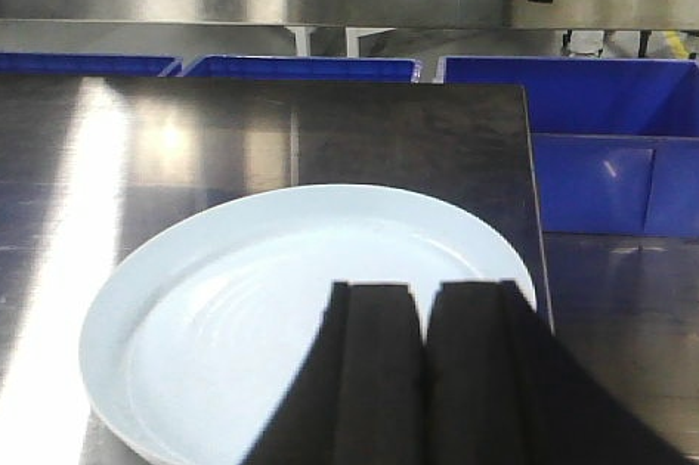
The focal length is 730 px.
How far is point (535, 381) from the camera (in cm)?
8.7
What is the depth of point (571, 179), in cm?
96.1
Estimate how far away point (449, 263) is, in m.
0.352
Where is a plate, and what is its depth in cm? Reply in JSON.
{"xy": [201, 328], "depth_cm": 31.5}
